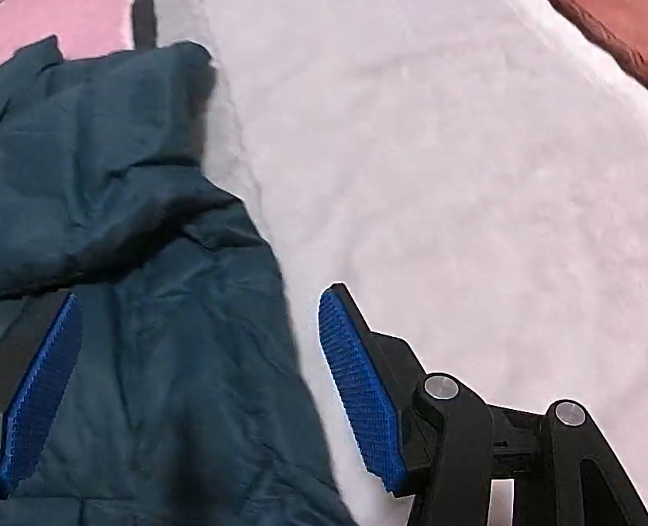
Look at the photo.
Q: the depth at the spot at pixel (17,10) (mm)?
A: About 603 mm
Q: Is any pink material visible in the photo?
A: Yes, there is some pink material at the top left.
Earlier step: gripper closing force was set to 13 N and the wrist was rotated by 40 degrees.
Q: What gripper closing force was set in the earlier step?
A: 13 N
Q: What's the distance to the spot at (441,113) from the camera position (mm)?
A: About 280 mm
Q: How far is it from the spot at (441,113) over to the spot at pixel (36,424) (mm)?
A: About 272 mm
Q: camera to the spot at pixel (469,400) longer than camera to the spot at pixel (290,9)? (Y/N)
A: N
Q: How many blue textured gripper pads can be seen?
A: Two blue textured pads can be seen.
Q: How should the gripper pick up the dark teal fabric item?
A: Pinch a raised fold gently and lift slowly so that the fabric doesn't snag or slip.
